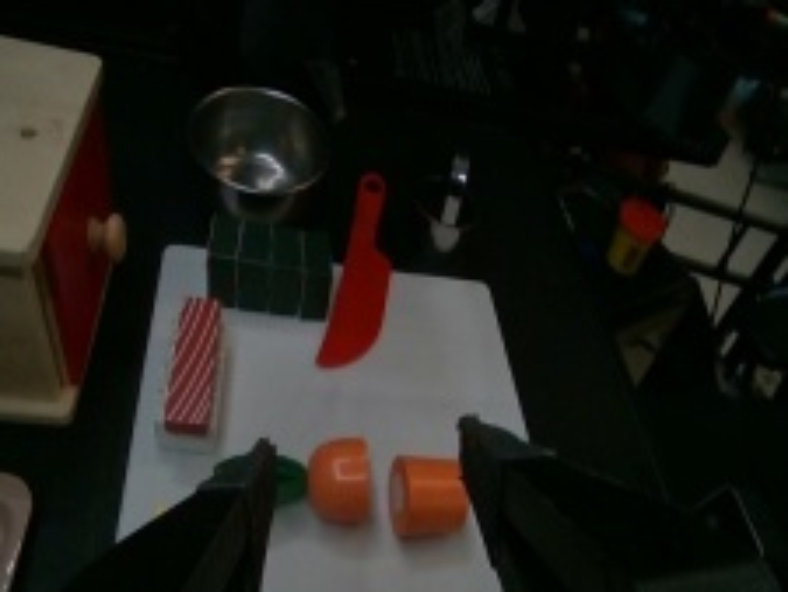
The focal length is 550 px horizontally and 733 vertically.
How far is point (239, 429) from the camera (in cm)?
35.5
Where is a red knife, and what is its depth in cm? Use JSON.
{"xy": [358, 306], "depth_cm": 43.2}
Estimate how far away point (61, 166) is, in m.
0.30
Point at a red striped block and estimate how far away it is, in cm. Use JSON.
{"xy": [190, 401], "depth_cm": 32.0}
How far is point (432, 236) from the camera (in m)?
0.48
